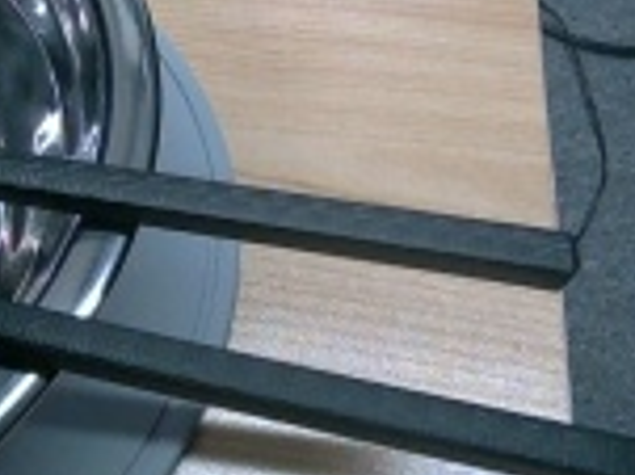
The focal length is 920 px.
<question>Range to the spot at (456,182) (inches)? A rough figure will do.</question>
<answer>7 inches.</answer>
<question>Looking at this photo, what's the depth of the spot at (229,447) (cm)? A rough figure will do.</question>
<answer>15 centimetres.</answer>
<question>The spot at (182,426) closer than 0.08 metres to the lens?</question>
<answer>No.</answer>
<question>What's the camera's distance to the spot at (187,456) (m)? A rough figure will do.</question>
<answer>0.15 metres.</answer>
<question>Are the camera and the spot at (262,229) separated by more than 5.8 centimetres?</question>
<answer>Yes.</answer>
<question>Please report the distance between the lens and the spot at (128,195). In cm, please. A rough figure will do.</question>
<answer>11 centimetres.</answer>
